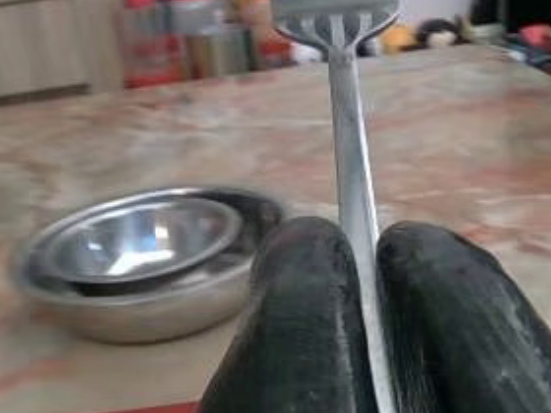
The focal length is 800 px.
(1) Determine whether the spot at pixel (44, 162) is positioned at a distance of less than 560 mm from the camera.
Solution: no
(2) Taking depth into account, what's the distance between the spot at pixel (294, 162) and the spot at pixel (28, 325) (mm)? Digits only.
Solution: 333
(3) Which object, the spot at pixel (170, 368) or the spot at pixel (526, 305), has more distance to the camera?
Solution: spot at pixel (170, 368)
(4) camera distance: the spot at pixel (294, 162) less than the spot at pixel (28, 325)?
Solution: no
(5) For the spot at pixel (292, 335) and the spot at pixel (288, 71), whose distance to the camera is larger?
Solution: spot at pixel (288, 71)
(6) How far apart are the spot at pixel (288, 71) and the spot at pixel (44, 162) in real space, point to point (mm)? Digits only.
Solution: 433
